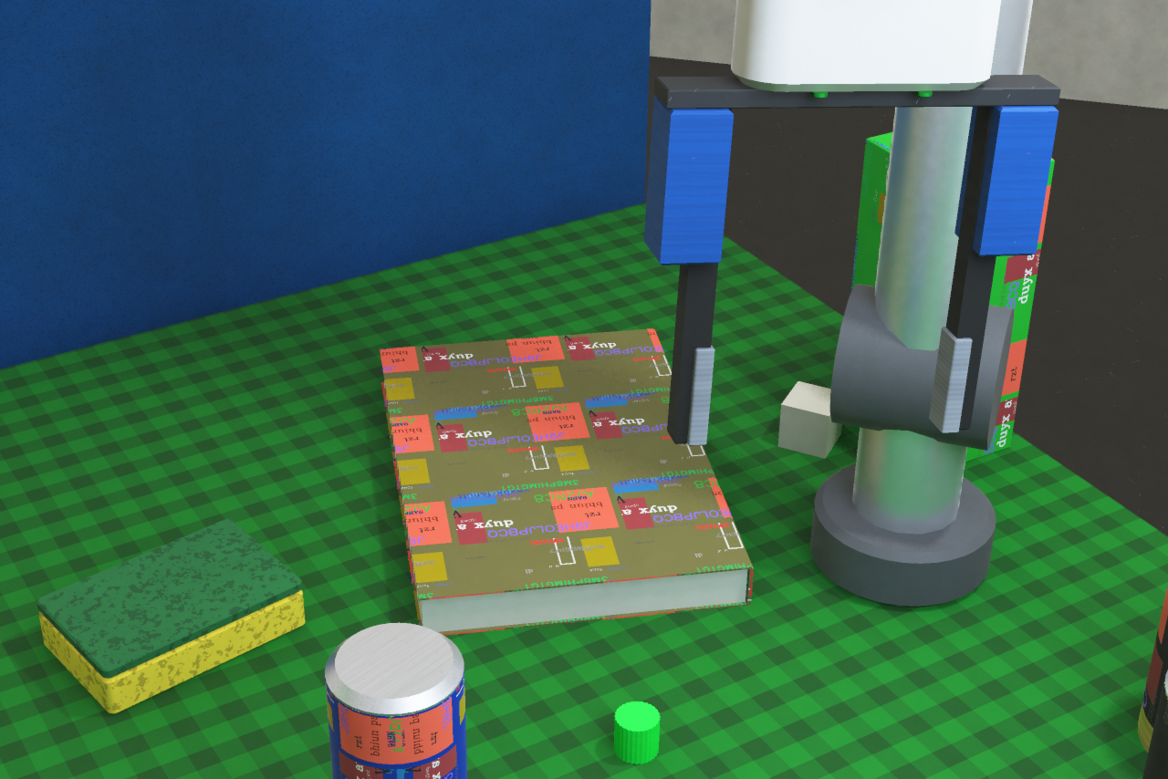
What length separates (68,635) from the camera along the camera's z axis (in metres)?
0.890

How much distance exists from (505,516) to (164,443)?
22.8 cm

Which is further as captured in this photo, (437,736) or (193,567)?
(193,567)

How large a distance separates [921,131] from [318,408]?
42.9cm

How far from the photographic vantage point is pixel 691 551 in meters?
0.959

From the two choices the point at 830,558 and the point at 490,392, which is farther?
the point at 490,392

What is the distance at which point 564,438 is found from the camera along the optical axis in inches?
41.29

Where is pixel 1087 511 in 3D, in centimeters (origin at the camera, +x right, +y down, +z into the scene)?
(27.9, 6.7, 103.7)

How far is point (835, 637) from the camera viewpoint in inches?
37.00

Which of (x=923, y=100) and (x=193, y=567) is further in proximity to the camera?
(x=193, y=567)

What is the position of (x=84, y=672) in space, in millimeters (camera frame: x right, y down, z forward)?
(-237, 135, 890)

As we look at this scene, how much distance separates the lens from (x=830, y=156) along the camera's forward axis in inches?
117.87

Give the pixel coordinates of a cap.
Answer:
(636, 732)

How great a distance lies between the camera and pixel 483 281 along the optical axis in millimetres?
1259

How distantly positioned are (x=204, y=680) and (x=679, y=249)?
0.429 metres

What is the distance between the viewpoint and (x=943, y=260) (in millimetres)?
878

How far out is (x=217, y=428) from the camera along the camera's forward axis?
109.9cm

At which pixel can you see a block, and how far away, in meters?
[808,420], 1.071 meters

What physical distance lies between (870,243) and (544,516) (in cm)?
23.9
